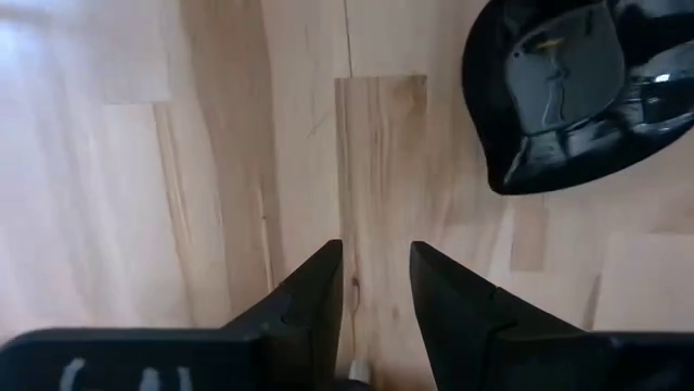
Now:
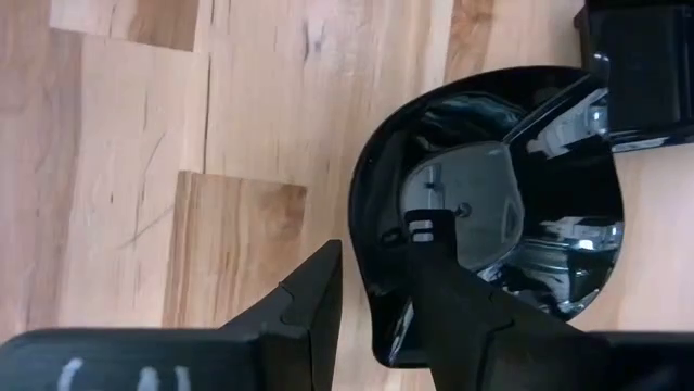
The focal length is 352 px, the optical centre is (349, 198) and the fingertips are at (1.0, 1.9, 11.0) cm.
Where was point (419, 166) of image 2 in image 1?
[522, 37]
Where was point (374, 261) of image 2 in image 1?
[488, 122]
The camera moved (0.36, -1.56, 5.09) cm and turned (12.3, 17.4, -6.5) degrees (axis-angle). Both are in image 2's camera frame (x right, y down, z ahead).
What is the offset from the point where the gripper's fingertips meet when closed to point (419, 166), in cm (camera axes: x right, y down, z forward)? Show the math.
Match in image 1: (522, 37)
Lens distortion: small, but there's too little parallax to triangulate reliably
Depth ≈ 10.6 cm
Right of the camera = (x - centre x) × depth / focal length = (419 - 349) × 10.6 / 352 = 2.1 cm
Down from the camera = (y - centre y) × depth / focal length = (166 - 198) × 10.6 / 352 = -1.0 cm
From the fingertips = (right, down, depth) - fingertips = (2.1, -1.0, 10.6) - (1.0, 1.9, 11.0) = (1.1, -2.9, -0.4) cm
Between the fingers? no
